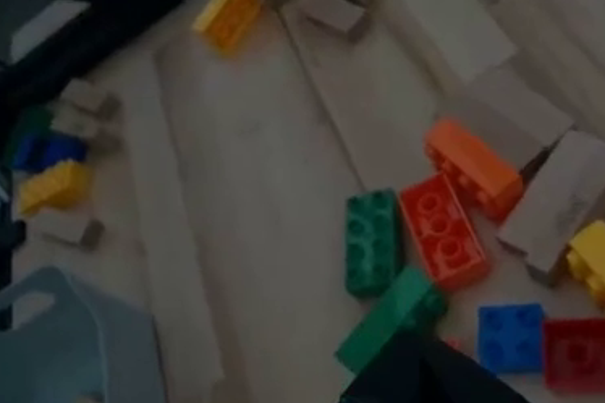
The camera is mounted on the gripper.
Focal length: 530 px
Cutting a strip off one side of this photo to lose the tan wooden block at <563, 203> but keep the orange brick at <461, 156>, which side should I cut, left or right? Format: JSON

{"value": "right"}

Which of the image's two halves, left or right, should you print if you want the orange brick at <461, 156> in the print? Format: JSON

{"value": "right"}

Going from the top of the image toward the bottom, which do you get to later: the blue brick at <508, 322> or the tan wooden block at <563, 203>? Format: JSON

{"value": "the blue brick"}

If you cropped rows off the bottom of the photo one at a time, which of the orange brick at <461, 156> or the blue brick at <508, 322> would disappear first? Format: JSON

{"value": "the blue brick"}

